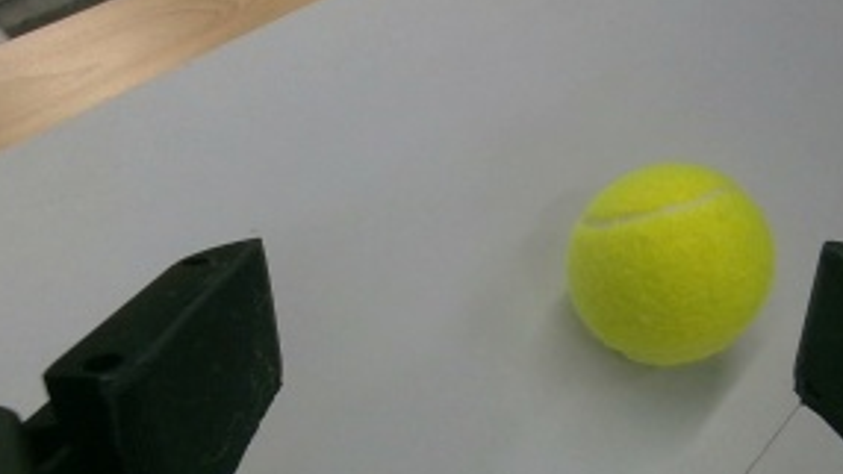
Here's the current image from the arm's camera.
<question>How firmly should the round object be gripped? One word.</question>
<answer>Moderately</answer>
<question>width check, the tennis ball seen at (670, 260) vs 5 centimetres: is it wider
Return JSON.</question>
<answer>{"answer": true}</answer>
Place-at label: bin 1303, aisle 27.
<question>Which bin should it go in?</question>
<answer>Bin 1303</answer>
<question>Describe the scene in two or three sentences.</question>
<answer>A bright yellow-green tennis ball rests on a plain grey surface, near the right-hand gripper finger. Two dark gripper fingers show at the left and right edges. A strip of light wood is visible in the top left corner.</answer>
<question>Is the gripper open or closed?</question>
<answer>It is open.</answer>
